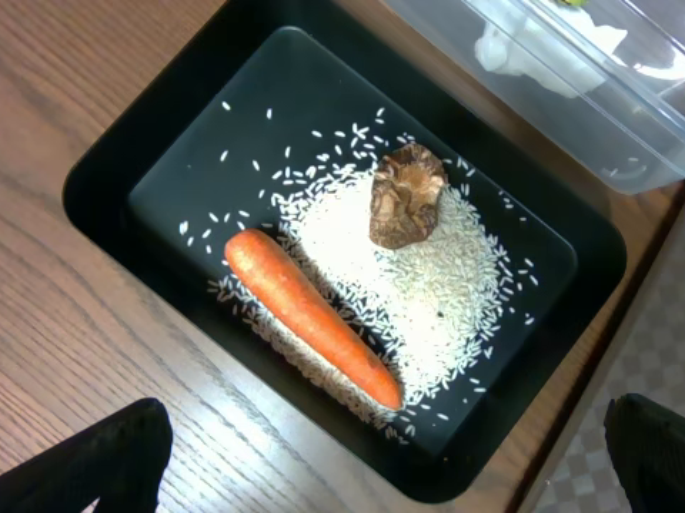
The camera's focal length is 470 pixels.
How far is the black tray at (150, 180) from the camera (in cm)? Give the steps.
True size ≈ 27.2 cm
Edge pixels: (159, 79), (540, 386)
Apparent size = √((540 − 159)² + (386 − 79)²) = 489 px
Distance = focal length × true size / apparent size = 470 × 27.2 / 489 = 26.1 cm
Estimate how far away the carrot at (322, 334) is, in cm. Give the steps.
True size ≈ 12.9 cm
Edge pixels: (236, 236), (385, 406)
Apparent size = √((385 − 236)² + (406 − 236)²) = 226 px
Distance = focal length × true size / apparent size = 470 × 12.9 / 226 = 26.8 cm
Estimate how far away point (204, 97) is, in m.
0.285
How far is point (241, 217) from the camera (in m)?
0.285
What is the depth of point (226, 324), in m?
0.277
